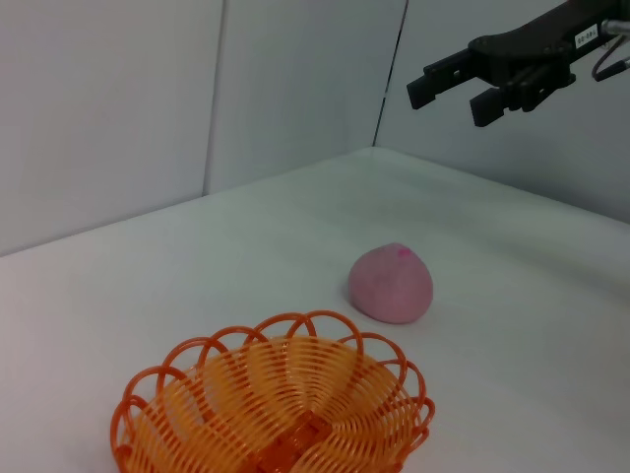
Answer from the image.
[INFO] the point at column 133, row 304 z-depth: 41.6 centimeters
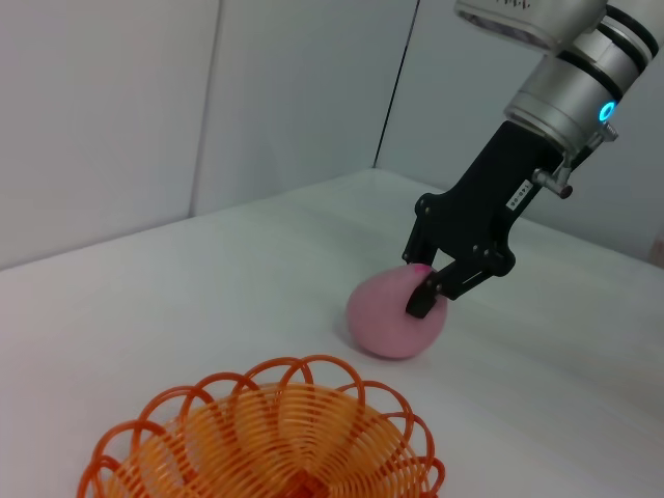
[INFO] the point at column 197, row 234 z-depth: 56.7 centimeters
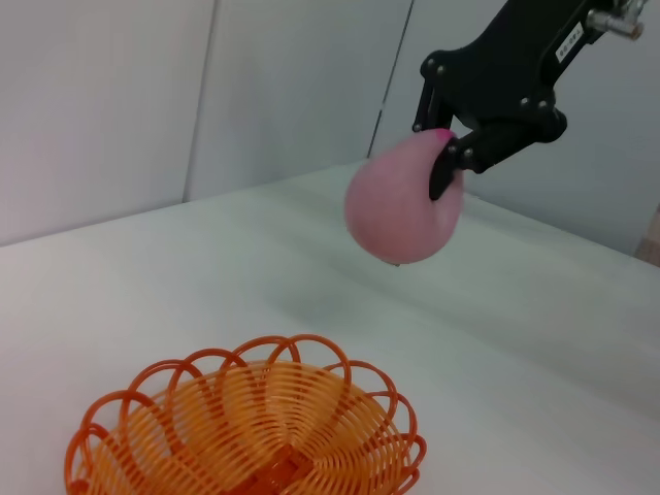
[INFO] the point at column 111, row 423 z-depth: 31.7 centimeters
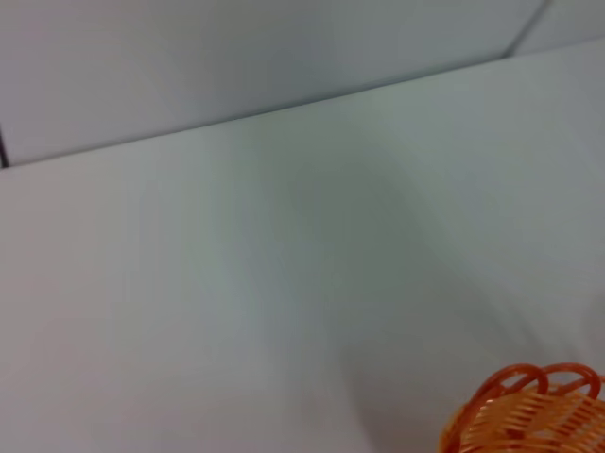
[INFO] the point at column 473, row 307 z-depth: 34.8 centimeters
